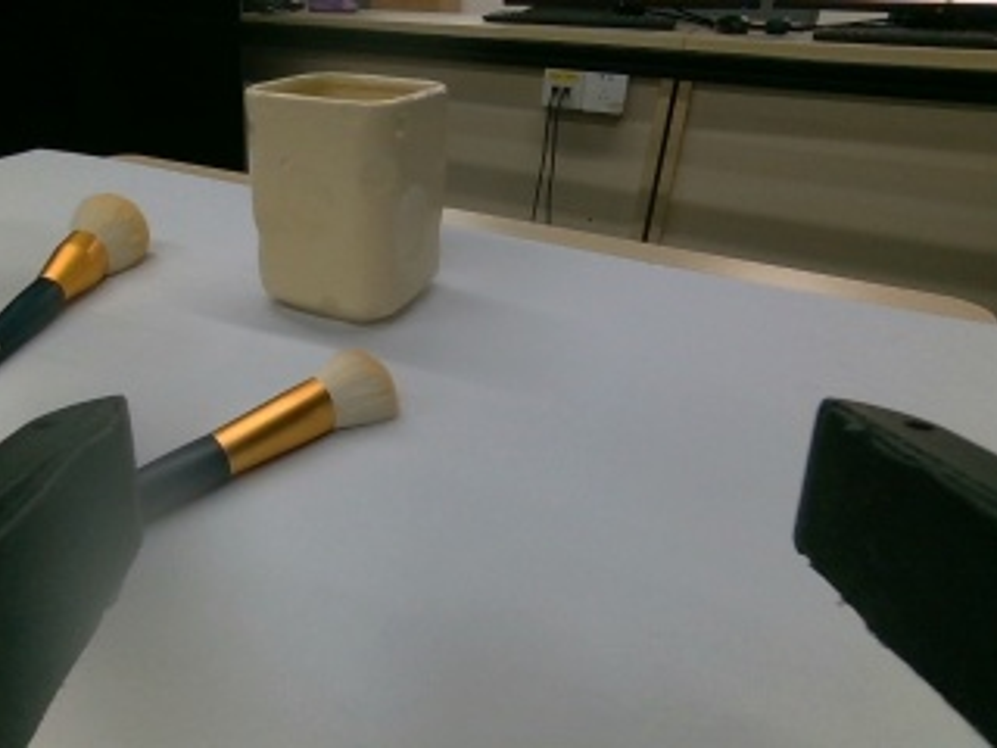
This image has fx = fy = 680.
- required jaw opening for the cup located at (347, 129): 0.094 meters
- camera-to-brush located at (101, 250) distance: 0.378 meters
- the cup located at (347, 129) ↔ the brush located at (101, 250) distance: 0.172 meters
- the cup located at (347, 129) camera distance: 0.293 meters
